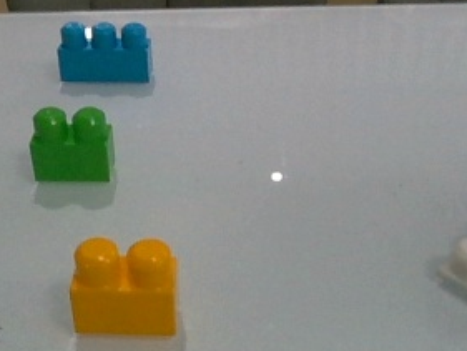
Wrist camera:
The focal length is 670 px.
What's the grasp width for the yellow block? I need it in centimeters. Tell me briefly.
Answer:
Maybe 6.3 cm.
